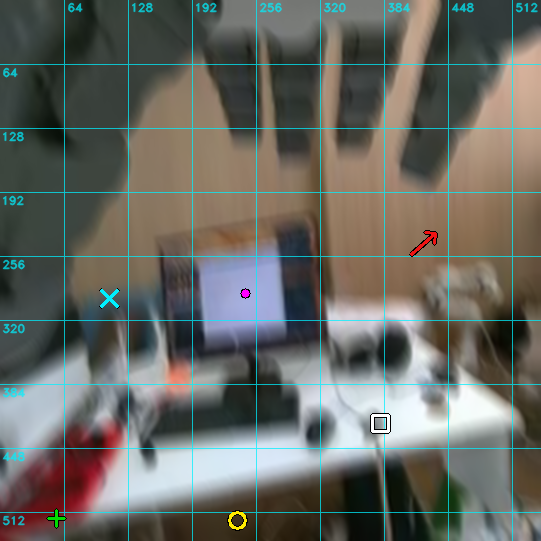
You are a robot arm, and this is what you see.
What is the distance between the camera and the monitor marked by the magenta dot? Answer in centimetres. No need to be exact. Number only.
108
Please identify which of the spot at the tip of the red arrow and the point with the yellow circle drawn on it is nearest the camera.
point with the yellow circle drawn on it
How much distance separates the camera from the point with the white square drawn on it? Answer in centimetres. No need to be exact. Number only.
81
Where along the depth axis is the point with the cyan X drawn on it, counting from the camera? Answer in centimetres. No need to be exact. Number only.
247
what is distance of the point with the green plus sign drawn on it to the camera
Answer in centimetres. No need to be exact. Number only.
69
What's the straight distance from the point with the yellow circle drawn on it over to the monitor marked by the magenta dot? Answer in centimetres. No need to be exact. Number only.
105
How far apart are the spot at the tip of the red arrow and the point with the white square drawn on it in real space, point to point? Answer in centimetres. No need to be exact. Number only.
214
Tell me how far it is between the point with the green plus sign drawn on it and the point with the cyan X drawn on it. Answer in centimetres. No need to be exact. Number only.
195
